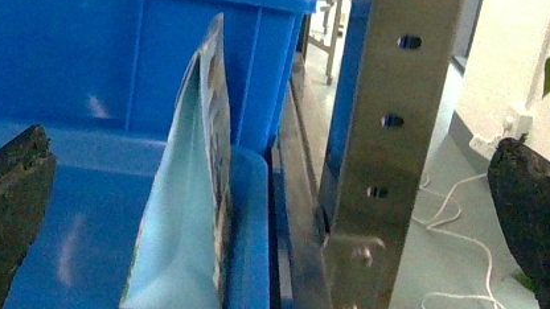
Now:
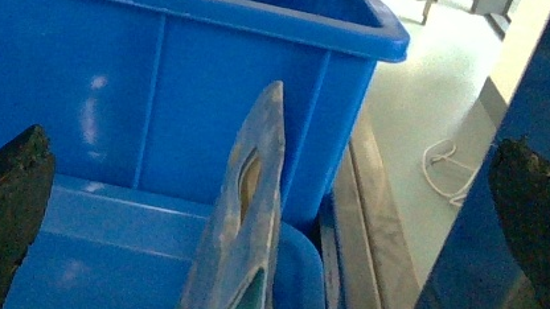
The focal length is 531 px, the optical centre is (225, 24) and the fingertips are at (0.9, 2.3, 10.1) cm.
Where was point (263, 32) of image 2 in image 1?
out of view
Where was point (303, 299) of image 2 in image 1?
[252, 190]
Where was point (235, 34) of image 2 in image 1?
[195, 2]
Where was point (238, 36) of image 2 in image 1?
[197, 3]
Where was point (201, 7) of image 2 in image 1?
out of view
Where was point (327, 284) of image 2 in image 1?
[272, 183]
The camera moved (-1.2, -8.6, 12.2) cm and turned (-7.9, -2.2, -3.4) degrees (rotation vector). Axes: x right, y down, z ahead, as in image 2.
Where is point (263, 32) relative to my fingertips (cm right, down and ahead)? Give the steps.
Match in image 1: out of view, so can't triangulate
Depth ≈ 30.7 cm
Right of the camera = (x - centre x) · depth / focal length = (263 - 225) · 30.7 / 531 = 2.2 cm
Down from the camera = (y - centre y) · depth / focal length = (32 - 24) · 30.7 / 531 = 0.5 cm
From the fingertips = (right, down, depth) - fingertips = (2.2, 0.5, 30.7) - (0.9, 2.3, 10.1) = (1.3, -1.8, 20.6) cm
Between the fingers? no
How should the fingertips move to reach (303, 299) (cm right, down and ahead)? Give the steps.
Match in image 1: (252, 190)
Lens distortion: small
Without the rotation = (252, 190) rotated by (7.9, 2.2, 3.4) degrees = (264, 115)
Disparity in y = 115 - 299 = -184 px
Pixels from centre = 115 - 24 = 91 px
Depth = (focal length · move down - pixels from centre · move ahead) / disparity = (531 · (-8.6) - 91 · 12.2) / (-184) = (-4566.6 - 1110.2) / (-184) = -5676.8 / (-184) = 30.9 cm
Right of the camera = (x - centre x) · depth / focal length = (303 - 225) · 30.9 / 531 = 4.5 cm
Down from the camera = (y - centre y) · depth / focal length = (299 - 24) · 30.9 / 531 = 16.0 cm
From the fingertips = (right, down, depth) - fingertips = (4.5, 16.0, 30.9) - (0.9, 2.3, 10.1) = (3.6, 13.7, 20.8) cm
Between the fingers? no
